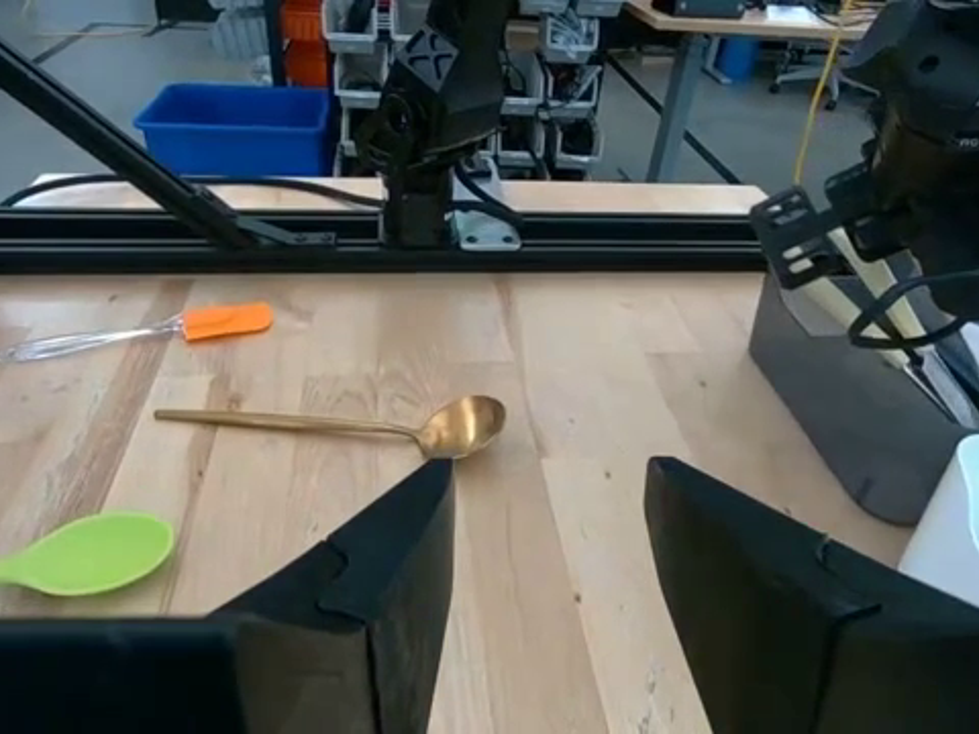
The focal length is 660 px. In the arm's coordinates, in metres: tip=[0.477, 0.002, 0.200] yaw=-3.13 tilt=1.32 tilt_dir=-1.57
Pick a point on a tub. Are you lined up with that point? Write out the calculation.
Tub: at (849, 416)
Spot straight below the gripper: below the picture
Offset right in the picture ≈ 0.200 m
Offset up in the picture ≈ 0.211 m
Picture right, in the arm's axes = (cos(yaw), sin(yaw)) = (cos(-3.13), sin(-3.13)) = (-1.000, -0.012)
Picture up, in the arm's axes = (-sin(yaw), cos(yaw)) = (0.012, -1.000)
Move = offset right × picture right + offset up × picture up = 0.200 × (-1.000, -0.012) + 0.211 × (0.012, -1.000) = (-0.197, -0.213) m
Goal = tip + move = (0.477, 0.002) + (-0.197, -0.213) = (0.280, -0.211) m
Length of the move = √((-0.197)² + (-0.213)²) = 0.290 m
Lined up (within 0.02 m)? 0.290 ≥ 0.02, so no
